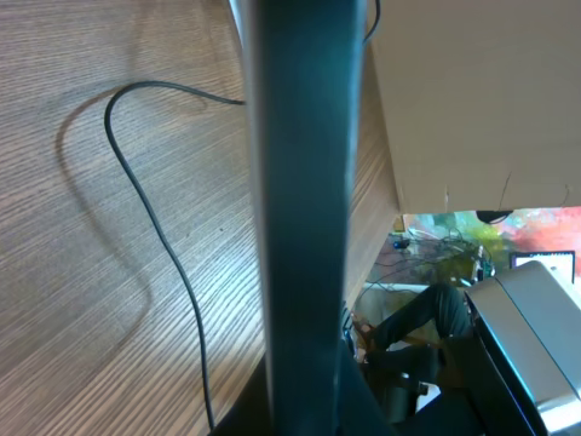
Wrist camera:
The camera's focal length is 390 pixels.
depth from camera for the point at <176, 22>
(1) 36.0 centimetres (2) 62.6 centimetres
1
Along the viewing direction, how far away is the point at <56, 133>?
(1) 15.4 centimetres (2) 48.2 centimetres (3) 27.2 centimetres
3
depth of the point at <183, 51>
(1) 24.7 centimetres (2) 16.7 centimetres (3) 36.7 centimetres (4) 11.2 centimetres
3
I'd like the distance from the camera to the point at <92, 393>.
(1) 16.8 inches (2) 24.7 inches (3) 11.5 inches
3
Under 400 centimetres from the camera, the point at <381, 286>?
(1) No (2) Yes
2
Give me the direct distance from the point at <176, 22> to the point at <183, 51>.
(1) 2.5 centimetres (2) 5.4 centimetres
1
